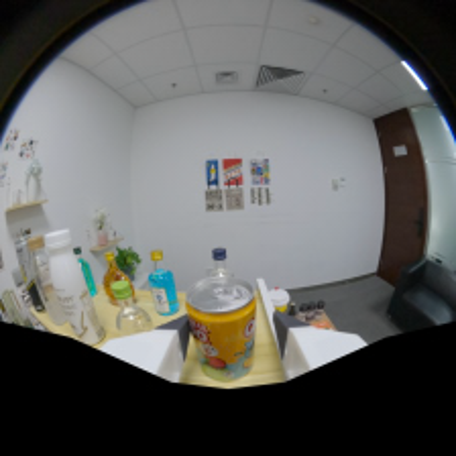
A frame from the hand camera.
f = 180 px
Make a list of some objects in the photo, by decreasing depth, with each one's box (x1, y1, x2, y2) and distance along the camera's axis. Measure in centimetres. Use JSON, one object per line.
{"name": "colorful wall poster", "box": [206, 159, 220, 187], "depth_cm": 184.7}
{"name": "colorful wall poster", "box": [224, 159, 242, 187], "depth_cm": 183.5}
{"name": "colorful wall poster", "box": [250, 159, 271, 185], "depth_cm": 183.1}
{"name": "green potted plant", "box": [116, 246, 142, 281], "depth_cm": 128.6}
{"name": "teal bottle", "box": [73, 246, 98, 297], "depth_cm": 25.1}
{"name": "amber glass bottle", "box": [104, 252, 136, 305], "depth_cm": 23.7}
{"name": "blue liquid bottle", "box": [149, 250, 179, 316], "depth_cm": 22.4}
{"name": "clear bottle blue cap", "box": [212, 248, 226, 261], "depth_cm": 22.4}
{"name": "clear bottle green cap", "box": [110, 281, 132, 299], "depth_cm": 12.6}

